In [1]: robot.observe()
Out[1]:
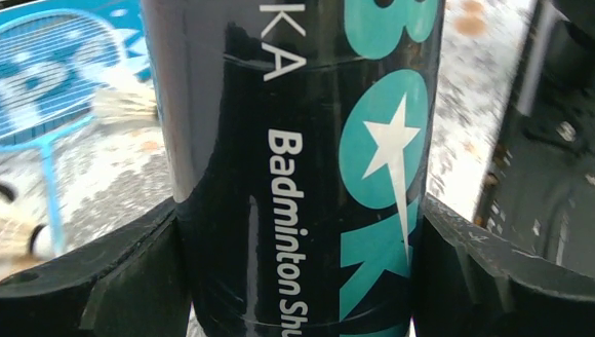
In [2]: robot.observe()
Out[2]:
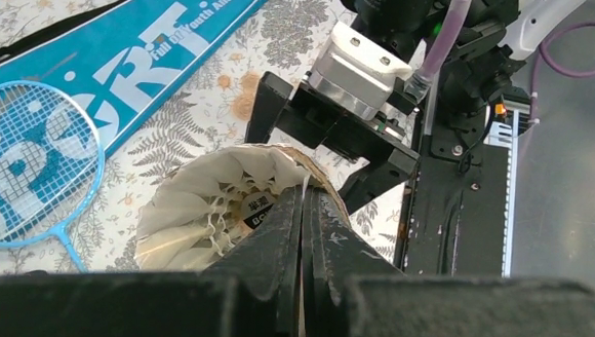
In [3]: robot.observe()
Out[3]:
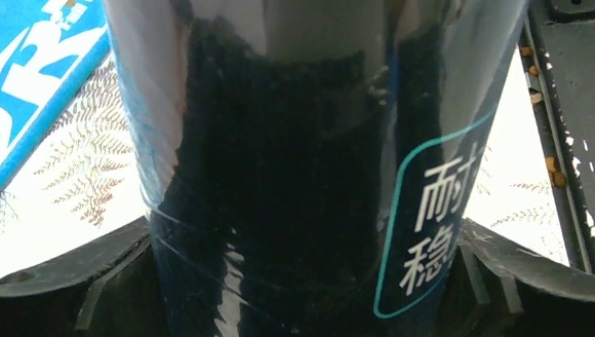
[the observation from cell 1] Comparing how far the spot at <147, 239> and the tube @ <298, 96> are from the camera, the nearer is the tube @ <298, 96>.
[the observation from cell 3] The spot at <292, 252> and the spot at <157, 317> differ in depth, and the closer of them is the spot at <292, 252>.
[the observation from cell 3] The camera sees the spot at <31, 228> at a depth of 335 mm.
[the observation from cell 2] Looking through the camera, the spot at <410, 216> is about 568 mm away.
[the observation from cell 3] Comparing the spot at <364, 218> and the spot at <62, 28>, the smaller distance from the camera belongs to the spot at <364, 218>.
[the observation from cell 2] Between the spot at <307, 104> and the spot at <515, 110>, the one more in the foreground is the spot at <307, 104>.
